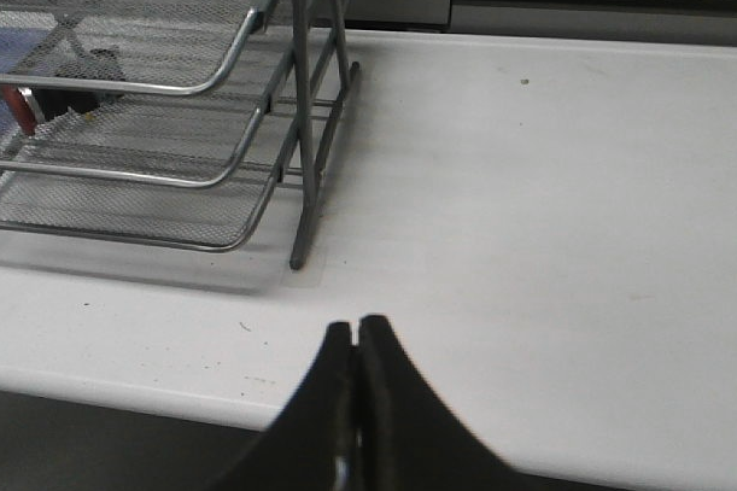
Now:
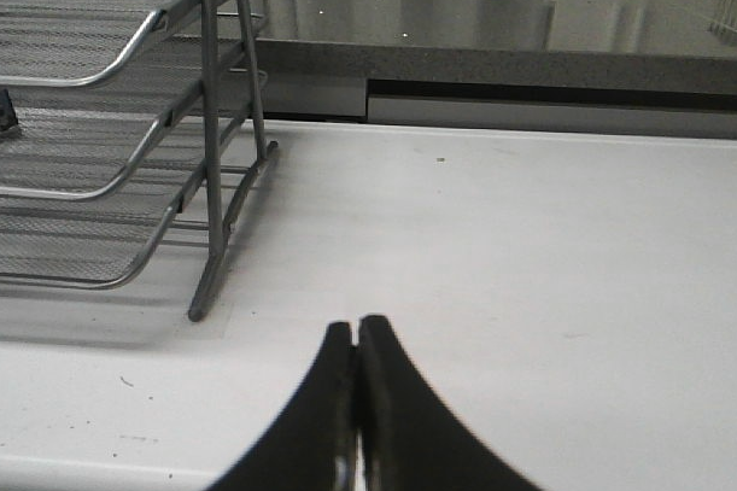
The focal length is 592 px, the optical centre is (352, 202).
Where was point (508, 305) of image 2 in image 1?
[579, 261]
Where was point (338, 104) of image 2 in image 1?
[420, 12]
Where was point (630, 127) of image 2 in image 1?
[736, 36]
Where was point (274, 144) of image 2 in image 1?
[356, 65]
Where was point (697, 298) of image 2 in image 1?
out of view
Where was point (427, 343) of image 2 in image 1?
[500, 299]
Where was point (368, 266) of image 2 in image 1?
[448, 213]
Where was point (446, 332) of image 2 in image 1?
[519, 288]
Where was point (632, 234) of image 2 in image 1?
[716, 179]
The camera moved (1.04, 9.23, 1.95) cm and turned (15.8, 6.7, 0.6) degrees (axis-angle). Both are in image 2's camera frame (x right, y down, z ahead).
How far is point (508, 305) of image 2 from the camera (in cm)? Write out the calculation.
Same point in image 1: (579, 261)
Lens distortion: small
Without the rotation = (579, 261) rotated by (-15.8, -6.7, -0.6) degrees = (516, 427)
Parallax in y = 427 - 305 = 122 px
Pixels from centre = 427 - 202 = 225 px
Depth = (focal length * move down - pixels from centre * move ahead) / parallax = (592 * 9.23 - 225 * 1.95) / 122 = (5464.16 - 438.75) / 122 = 5025.41 / 122 = 41.2 cm
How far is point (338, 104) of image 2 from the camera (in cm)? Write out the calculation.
Same point in image 1: (420, 12)
Lens distortion: small
Without the rotation = (420, 12) rotated by (-15.8, -6.7, -0.6) degrees = (347, 182)
Parallax in y = 182 - 104 = 78 px
Pixels from centre = 182 - 202 = -20 px
Depth = (focal length * move down - pixels from centre * move ahead) / parallax = (592 * 9.23 - (-20) * 1.95) / 78 = (5464.16 - (-39)) / 78 = 5503.16 / 78 = 70.6 cm
